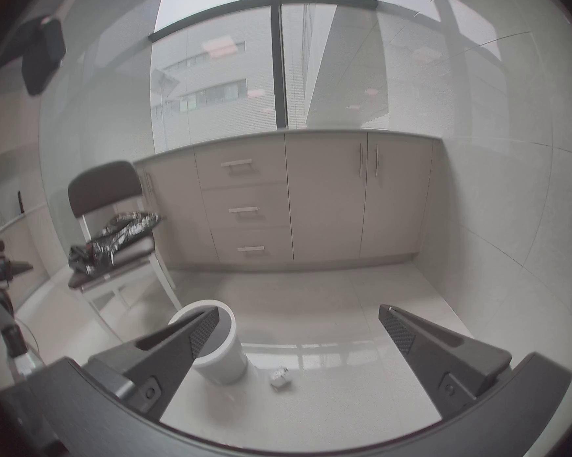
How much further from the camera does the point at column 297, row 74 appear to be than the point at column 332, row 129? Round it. The point at column 297, row 74 is farther by 25cm.
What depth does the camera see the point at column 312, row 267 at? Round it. About 103cm from the camera.
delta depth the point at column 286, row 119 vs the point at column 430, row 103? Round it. Depth difference is 44cm.
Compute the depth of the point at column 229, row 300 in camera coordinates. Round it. 86cm, roughly.
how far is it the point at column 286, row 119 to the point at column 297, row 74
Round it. Around 35cm, point to point.
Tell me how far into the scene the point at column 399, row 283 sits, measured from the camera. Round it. The camera is 83cm from the point at column 399, row 283.
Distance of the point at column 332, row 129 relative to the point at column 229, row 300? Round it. My estimate is 98cm.
